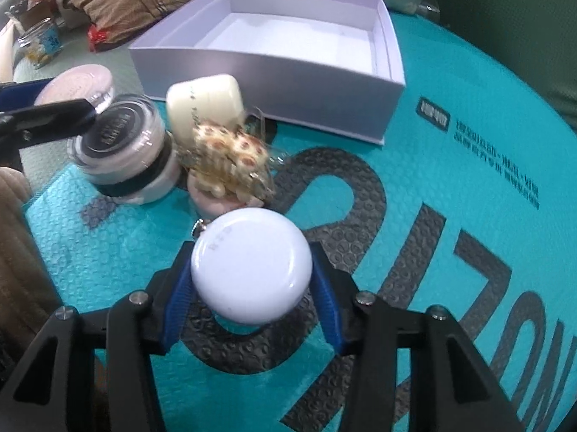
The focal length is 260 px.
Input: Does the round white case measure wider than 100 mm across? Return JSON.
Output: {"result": false}
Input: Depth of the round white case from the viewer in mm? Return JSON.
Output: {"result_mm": 98}
